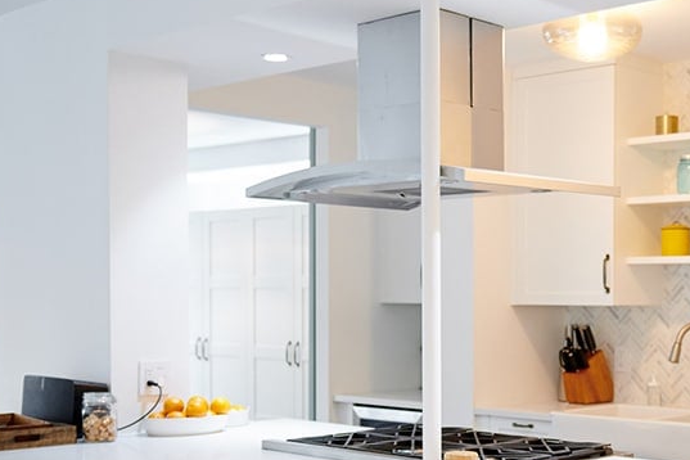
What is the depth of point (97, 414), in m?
3.635
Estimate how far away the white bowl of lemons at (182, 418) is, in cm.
380.5
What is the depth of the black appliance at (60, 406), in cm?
380.3
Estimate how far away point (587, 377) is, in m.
5.117
